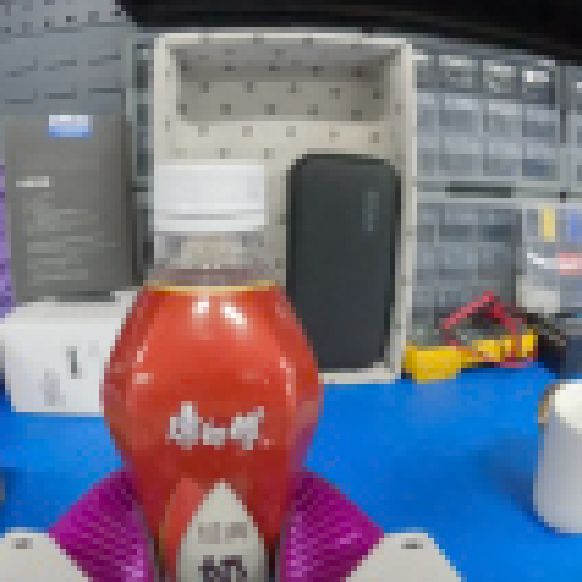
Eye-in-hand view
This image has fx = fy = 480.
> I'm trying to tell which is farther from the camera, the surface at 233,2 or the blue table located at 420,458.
the surface at 233,2
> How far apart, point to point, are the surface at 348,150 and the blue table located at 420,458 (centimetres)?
32.4 centimeters
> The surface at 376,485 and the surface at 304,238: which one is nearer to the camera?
the surface at 376,485
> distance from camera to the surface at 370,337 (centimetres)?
49.3 centimeters
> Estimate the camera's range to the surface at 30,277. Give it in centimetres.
43.7 centimeters
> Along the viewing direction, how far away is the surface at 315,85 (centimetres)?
48.9 centimeters
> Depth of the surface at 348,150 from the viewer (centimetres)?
51.0 centimeters
